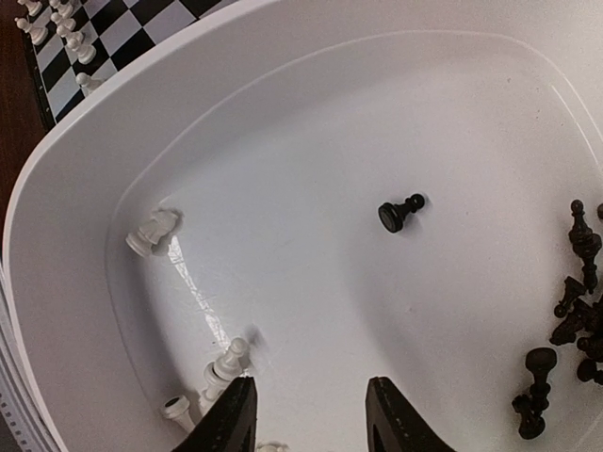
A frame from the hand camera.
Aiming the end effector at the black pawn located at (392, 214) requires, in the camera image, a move up.
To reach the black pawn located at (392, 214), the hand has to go right.
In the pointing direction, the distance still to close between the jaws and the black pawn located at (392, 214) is 79 mm.
